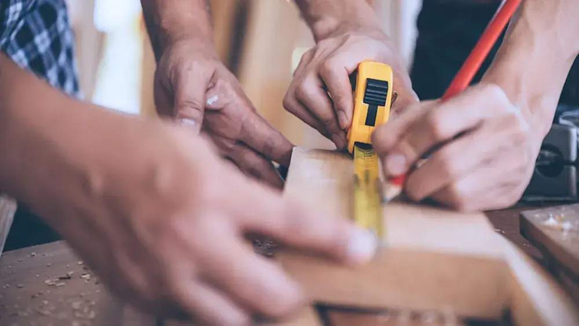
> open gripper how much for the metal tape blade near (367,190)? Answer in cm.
1.8 centimetres
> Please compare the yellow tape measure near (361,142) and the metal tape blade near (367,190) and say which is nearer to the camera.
the metal tape blade
